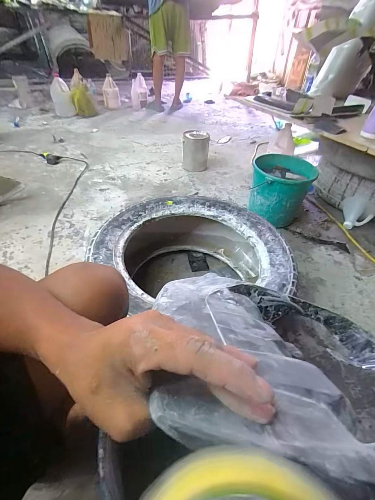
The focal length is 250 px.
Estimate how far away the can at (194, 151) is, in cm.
158.3
